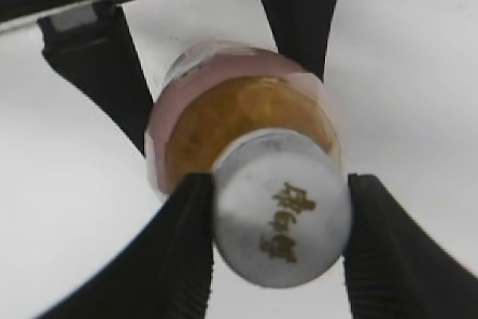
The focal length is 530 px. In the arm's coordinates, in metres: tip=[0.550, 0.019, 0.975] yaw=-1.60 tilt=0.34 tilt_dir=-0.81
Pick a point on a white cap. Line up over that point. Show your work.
White cap: at (281, 229)
Going straight down, the gripper lands at: (281, 216)
Offset right in the image ≈ -0.002 m
Offset up in the image ≈ 0.001 m
Image right, in the arm's axes = (cos(yaw), sin(yaw)) = (cos(-1.60), sin(-1.60)) = (-0.029, -1.000)
Image up, in the arm's axes = (-sin(yaw), cos(yaw)) = (1.000, -0.029)
Move = offset right · image right + offset up · image up = -0.002 · (-0.029, -1.000) + 0.001 · (1.000, -0.029) = (0.001, 0.002) m
Goal = tip + move = (0.550, 0.019) + (0.001, 0.002) = (0.551, 0.021) m
Distance to move = √(0.001² + 0.002²) = 0.002 m
Already lined up (within 0.02 m)? 0.002 < 0.02, so yes
